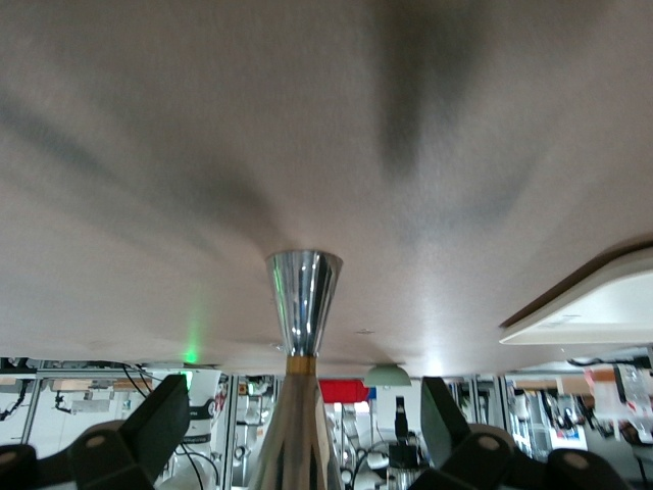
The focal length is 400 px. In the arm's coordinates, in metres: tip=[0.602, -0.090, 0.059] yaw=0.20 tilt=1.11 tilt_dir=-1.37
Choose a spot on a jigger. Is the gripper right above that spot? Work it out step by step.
Jigger: pixel (303, 295)
Going straight down, the gripper lands at: (304, 398)
Error right in the picture ≈ -0.002 m
Error up in the picture ≈ -0.014 m, ignoring height (the point only appears above the landing spot because of the viewpoint)
Picture right, in the arm's axes = (cos(yaw), sin(yaw)) = (cos(0.20), sin(0.20)) = (0.980, 0.199)
Picture up, in the arm's axes = (-sin(yaw), cos(yaw)) = (-0.199, 0.980)
Move = error right × picture right + error up × picture up = -0.002 × (0.980, 0.199) + (-0.014) × (-0.199, 0.980) = (0.001, -0.014) m
Goal = tip + move = (0.602, -0.090) + (0.001, -0.014) = (0.603, -0.104) m
Length of the move = √(0.001² + (-0.014)²) = 0.014 m
Lined up (within 0.02 m)? 0.014 < 0.02, so yes
